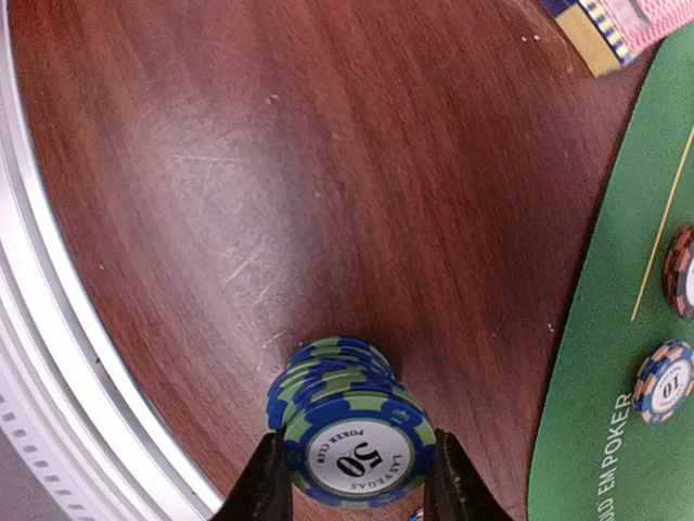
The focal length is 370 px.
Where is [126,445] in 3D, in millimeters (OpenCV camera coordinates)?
(-105, 87, 133)

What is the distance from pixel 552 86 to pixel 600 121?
0.024 metres

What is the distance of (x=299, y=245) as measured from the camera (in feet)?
0.386

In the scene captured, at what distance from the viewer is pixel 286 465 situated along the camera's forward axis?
0.270 ft

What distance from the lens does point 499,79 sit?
0.353 ft

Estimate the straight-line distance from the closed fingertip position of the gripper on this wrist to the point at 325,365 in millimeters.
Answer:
27

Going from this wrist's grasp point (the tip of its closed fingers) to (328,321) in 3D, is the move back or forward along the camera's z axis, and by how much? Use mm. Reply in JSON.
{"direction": "forward", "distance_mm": 30}

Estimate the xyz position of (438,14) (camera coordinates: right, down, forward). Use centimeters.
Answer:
(2.9, -8.2, 10.3)

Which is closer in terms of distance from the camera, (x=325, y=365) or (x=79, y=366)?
(x=325, y=365)

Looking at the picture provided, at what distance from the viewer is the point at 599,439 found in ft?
0.440

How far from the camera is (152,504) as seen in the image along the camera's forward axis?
0.458ft

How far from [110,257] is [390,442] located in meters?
0.115

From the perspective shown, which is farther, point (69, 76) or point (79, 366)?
point (79, 366)

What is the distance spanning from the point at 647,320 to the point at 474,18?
141 millimetres

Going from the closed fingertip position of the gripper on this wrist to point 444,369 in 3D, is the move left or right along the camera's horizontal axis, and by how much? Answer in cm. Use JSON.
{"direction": "right", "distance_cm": 3.2}

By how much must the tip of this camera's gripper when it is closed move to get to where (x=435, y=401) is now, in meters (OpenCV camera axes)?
(0.030, -0.001, 0.037)

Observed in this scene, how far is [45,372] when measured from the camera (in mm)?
125

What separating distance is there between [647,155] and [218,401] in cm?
19.5

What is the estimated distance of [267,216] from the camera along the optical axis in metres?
0.116

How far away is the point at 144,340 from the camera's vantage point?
12.4 centimetres

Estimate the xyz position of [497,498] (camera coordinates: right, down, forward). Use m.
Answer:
(0.070, 0.115, 0.141)

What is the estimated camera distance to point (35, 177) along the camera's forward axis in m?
0.110

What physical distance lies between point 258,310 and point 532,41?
0.136 meters

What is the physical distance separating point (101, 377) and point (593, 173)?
21.3 cm
